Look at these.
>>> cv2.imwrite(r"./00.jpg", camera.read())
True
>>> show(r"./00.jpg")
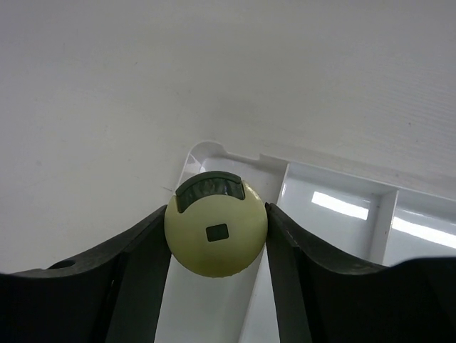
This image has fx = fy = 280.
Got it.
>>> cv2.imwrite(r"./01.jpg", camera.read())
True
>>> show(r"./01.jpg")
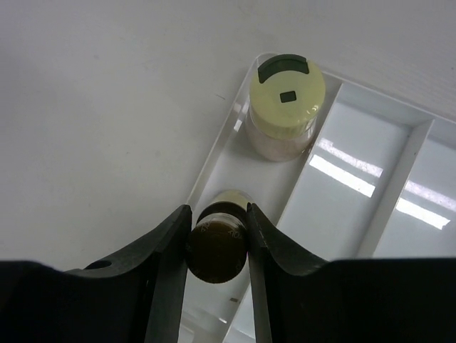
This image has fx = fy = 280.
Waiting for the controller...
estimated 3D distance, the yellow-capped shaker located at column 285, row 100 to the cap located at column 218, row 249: 100 mm
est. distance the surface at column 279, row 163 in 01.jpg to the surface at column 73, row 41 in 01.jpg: 266 mm
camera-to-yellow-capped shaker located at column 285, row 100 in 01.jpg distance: 172 mm
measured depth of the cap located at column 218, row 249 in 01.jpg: 124 mm
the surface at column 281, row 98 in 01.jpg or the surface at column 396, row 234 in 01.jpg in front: The surface at column 281, row 98 in 01.jpg
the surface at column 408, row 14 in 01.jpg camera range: 276 mm
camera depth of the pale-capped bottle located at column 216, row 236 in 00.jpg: 122 mm
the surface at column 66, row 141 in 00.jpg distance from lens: 295 mm
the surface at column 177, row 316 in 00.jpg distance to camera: 235 mm
